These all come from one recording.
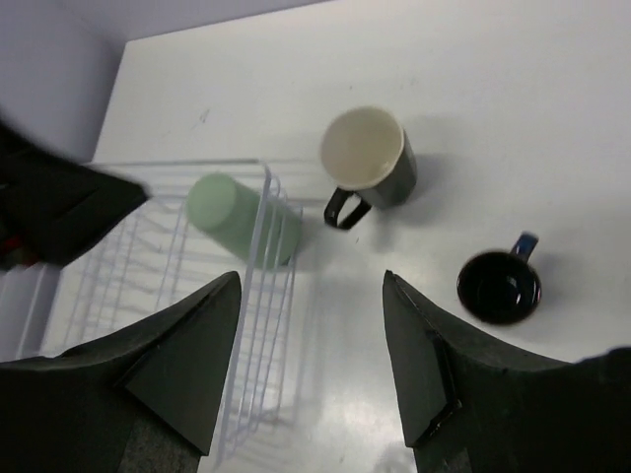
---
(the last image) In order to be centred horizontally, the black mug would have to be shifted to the left.
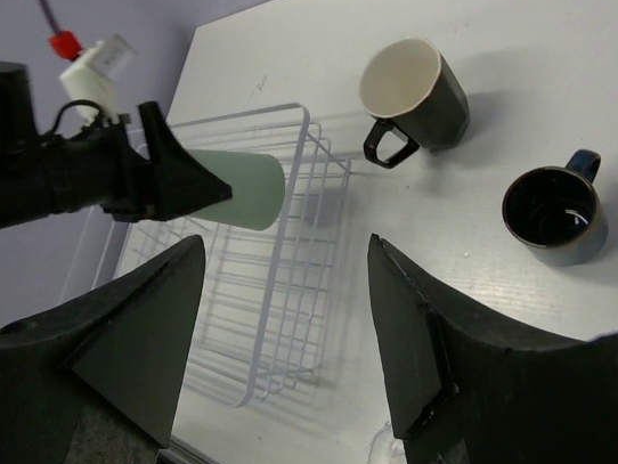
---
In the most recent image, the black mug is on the right.
